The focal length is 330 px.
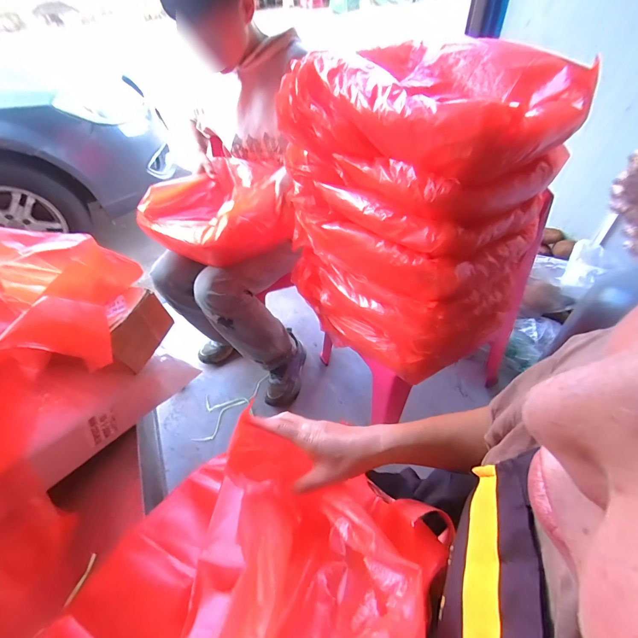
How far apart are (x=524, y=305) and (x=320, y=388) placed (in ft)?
2.333

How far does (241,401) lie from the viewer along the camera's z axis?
1073mm

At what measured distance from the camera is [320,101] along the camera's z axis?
532 mm

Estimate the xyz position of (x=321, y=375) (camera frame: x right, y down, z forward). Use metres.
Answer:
(0.010, 0.193, 1.134)

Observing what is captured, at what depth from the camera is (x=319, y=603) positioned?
31.6 centimetres

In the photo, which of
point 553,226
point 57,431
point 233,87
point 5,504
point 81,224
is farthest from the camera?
point 81,224

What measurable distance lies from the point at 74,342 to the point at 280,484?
29.5 centimetres

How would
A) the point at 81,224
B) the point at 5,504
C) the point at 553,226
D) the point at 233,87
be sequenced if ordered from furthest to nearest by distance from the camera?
the point at 81,224, the point at 553,226, the point at 233,87, the point at 5,504

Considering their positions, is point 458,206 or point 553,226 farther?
point 553,226

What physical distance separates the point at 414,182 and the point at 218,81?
2.257ft

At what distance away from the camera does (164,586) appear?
38.0 cm

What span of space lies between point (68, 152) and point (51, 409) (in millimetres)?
1551

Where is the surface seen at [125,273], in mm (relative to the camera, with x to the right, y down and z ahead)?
(-277, -65, 473)

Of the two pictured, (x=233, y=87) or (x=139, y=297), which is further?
(x=233, y=87)

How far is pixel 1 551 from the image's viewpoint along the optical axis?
339 mm

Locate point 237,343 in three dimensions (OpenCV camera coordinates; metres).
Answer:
(-0.231, 0.069, 0.938)

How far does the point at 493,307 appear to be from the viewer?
26.77 inches

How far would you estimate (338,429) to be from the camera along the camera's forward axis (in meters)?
0.394

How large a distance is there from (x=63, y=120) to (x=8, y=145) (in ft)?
0.757

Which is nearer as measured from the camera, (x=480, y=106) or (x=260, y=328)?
(x=480, y=106)

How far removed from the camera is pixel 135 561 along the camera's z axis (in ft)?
1.292

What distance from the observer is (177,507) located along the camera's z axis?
1.450 ft

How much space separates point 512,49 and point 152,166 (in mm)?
1830
